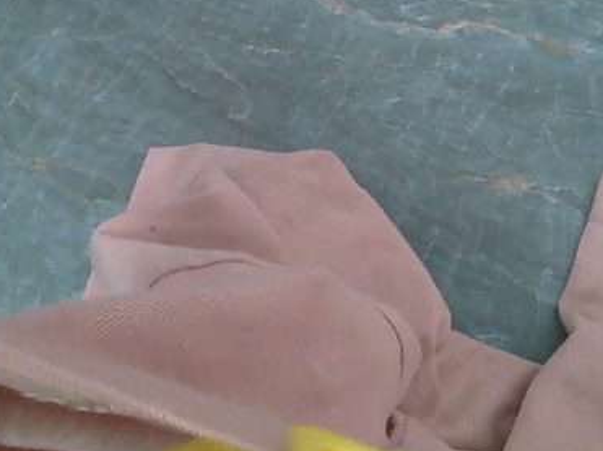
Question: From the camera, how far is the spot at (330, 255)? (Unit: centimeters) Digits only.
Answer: 28.1

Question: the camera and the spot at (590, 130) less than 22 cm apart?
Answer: No

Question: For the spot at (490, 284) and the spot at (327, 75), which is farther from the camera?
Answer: spot at (327, 75)

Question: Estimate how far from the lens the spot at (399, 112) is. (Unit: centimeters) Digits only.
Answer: 36.8

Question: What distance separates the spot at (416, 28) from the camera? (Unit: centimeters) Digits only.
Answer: 39.3

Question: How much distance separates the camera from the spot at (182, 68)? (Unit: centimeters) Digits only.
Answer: 39.7

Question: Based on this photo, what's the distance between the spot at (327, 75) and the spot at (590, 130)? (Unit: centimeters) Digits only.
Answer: 15.1

